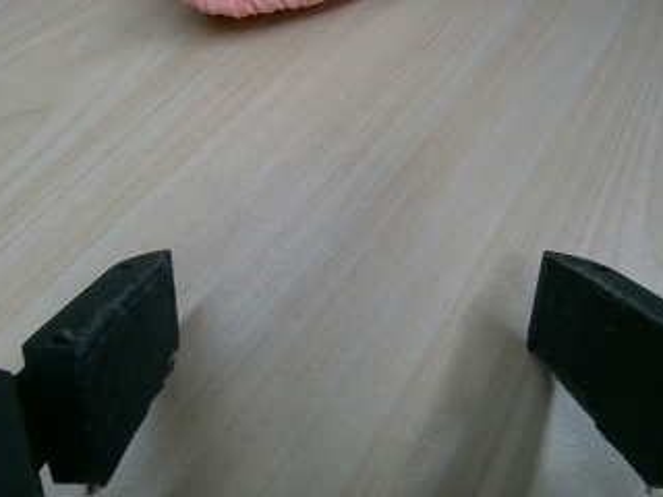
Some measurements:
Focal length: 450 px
distance from camera to the point at (x=564, y=94), in mm?
144 mm.
When you look at this photo, can you tell me which of the two, the point at (x=220, y=170) or the point at (x=645, y=398), is positioned farther away from the camera that took it?
The point at (x=220, y=170).
How far would I have to move to get from the point at (x=645, y=398) to the point at (x=369, y=121) in a straight line, in mm?
98 mm.
Distance of the point at (x=369, y=121) from the lens, in mm?
136 mm.
Roughly how far is the point at (x=44, y=152) from the point at (x=280, y=189) in the actual scene, in mm?
70 mm.
